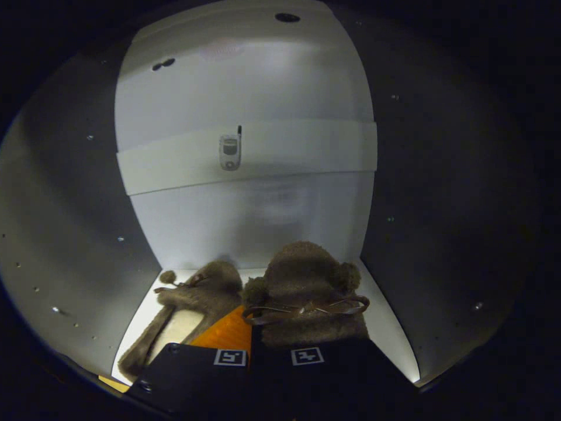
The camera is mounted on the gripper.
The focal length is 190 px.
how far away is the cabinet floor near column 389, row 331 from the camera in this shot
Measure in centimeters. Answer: 13.3 centimeters
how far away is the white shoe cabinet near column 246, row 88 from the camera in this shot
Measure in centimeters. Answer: 14.1 centimeters
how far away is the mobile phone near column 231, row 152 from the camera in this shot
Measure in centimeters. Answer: 16.9 centimeters
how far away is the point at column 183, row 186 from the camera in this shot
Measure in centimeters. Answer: 17.9 centimeters
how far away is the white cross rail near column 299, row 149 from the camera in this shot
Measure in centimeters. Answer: 17.3 centimeters
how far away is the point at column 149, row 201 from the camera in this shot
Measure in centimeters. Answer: 18.2 centimeters
